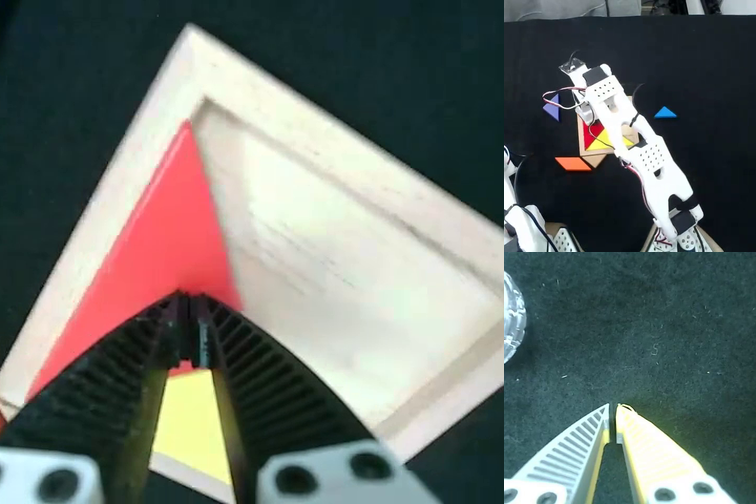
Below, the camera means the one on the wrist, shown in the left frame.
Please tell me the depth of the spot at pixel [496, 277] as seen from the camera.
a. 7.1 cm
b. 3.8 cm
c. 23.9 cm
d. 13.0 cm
d
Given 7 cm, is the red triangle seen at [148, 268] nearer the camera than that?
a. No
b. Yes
a
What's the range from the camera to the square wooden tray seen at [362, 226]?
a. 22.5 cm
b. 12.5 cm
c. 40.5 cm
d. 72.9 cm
b
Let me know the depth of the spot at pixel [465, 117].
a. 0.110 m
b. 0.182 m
a
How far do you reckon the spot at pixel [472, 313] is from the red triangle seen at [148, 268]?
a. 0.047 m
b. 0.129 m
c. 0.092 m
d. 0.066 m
c
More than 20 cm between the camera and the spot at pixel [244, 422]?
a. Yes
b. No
b
